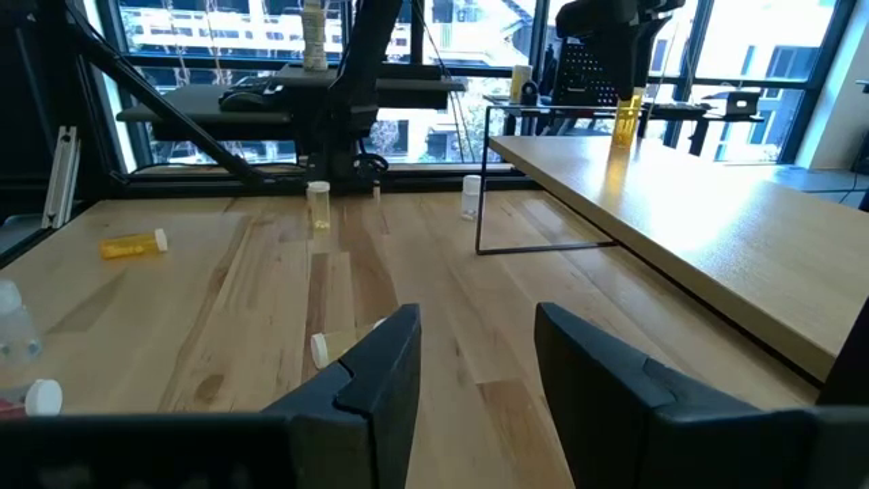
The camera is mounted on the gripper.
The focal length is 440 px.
The pale bluish white-capped bottle at (19, 337): still ahead of the fingertips after they advance 390 millimeters in the direction they face? Answer yes or no.
Answer:
No.
sideways move needed to align with the white cap at (44, 400) in mm? A rough figure will do.
Answer:
Left 270 millimeters.
Give the along-axis distance from the fingertip plane to the white cap at (44, 400). (in mm) A rough figure will do.
Answer:
132 millimeters.
For the gripper to line up with the white cap at (44, 400), what vertical move in the gripper frame is needed in mm? A rough figure will do.
Answer:
Down 137 millimeters.
